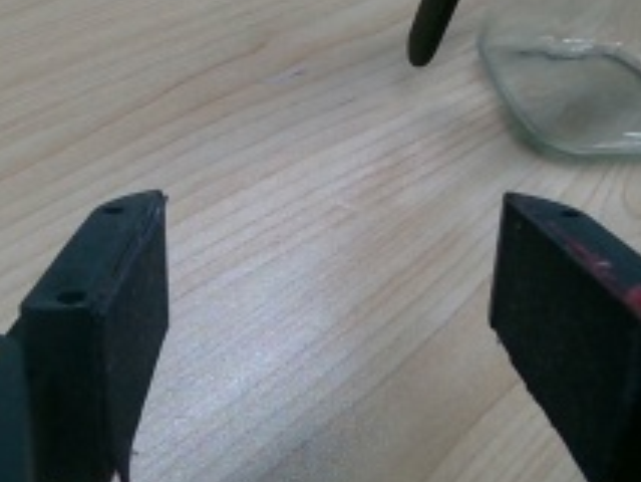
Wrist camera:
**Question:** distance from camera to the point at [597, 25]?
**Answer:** 18.1 centimetres.

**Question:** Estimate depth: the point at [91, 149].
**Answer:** 18.4 centimetres.

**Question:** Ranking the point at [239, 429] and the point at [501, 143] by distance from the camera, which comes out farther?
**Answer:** The point at [501, 143].

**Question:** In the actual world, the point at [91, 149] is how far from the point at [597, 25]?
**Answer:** 14.6 centimetres.

